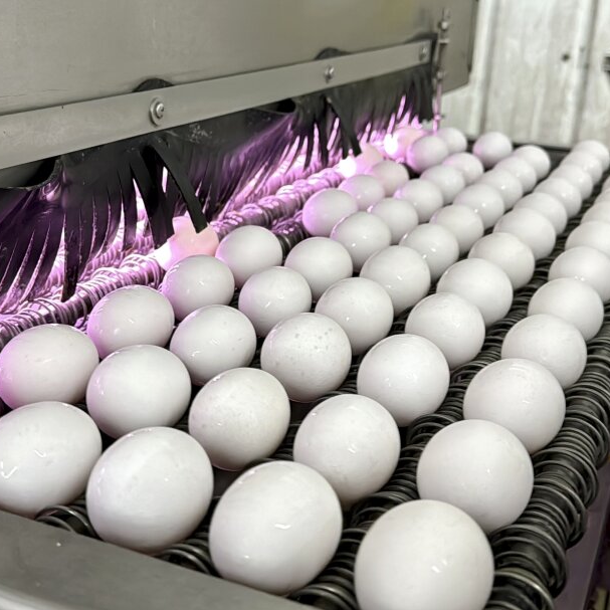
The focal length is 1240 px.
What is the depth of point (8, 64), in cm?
56.3
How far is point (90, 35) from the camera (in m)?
0.61
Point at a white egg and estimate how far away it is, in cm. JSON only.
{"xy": [275, 527], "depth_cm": 43.5}
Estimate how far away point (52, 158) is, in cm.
59.6
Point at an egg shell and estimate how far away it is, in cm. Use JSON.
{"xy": [36, 457], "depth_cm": 47.5}
